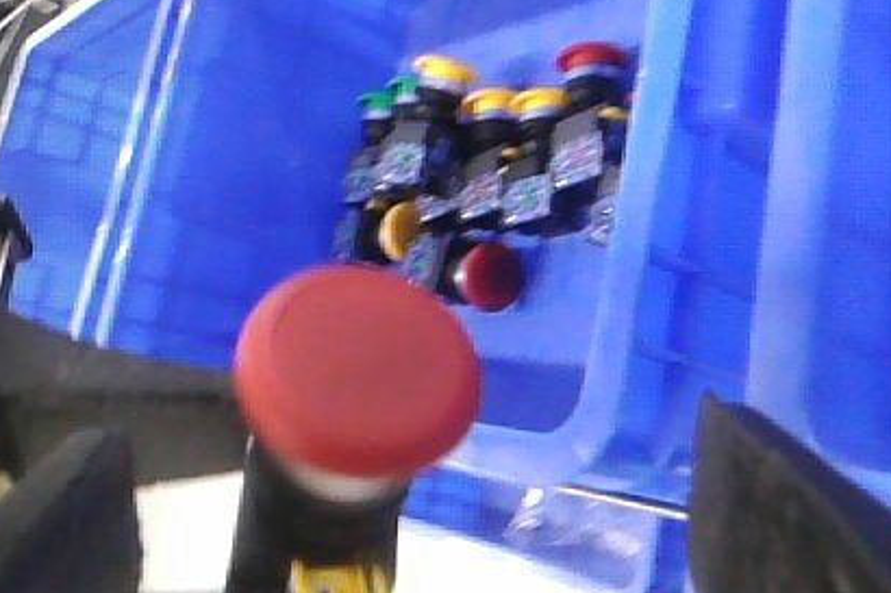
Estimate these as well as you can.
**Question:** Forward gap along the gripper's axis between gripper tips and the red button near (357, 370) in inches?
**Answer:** 1.8

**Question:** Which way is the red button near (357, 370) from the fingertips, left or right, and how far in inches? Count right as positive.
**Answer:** -0.3

